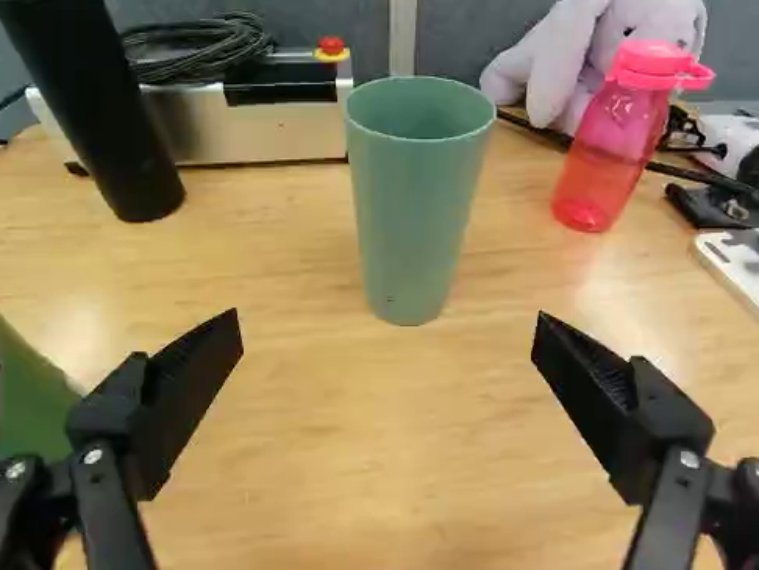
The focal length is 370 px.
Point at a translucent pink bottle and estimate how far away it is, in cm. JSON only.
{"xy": [617, 150], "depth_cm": 32.8}
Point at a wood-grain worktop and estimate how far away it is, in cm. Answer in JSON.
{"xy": [344, 469], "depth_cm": 22.5}
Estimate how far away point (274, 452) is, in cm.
23.2
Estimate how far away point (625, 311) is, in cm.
31.5
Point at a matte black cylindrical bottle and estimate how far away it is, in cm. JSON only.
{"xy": [88, 80], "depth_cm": 30.5}
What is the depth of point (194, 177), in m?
0.455
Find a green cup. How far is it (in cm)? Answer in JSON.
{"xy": [414, 206], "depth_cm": 21.4}
